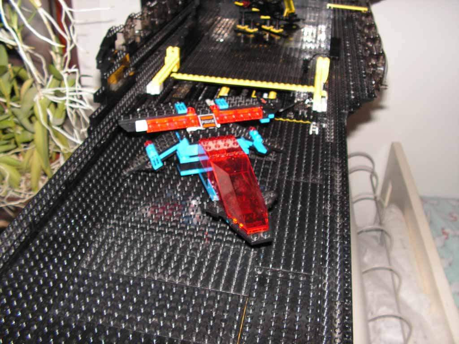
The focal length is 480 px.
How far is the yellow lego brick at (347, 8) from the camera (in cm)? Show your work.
Edge pixels: (326, 5), (368, 9)
Actual span ≈ 8.6 cm
Span in the image = √((368 - 326)² + (9 - 5)²) = 42 px
Distance = focal length × actual span / span in the image = 480 × 8.6 / 42 = 98.3 cm
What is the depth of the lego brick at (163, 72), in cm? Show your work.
Edge pixels: (178, 46), (152, 95)
Actual span ≈ 7.4 cm
Span in the image = √((178 - 152)² + (95 - 46)²) = 55 px
Distance = focal length × actual span / span in the image = 480 × 7.4 / 55 = 64.6 cm
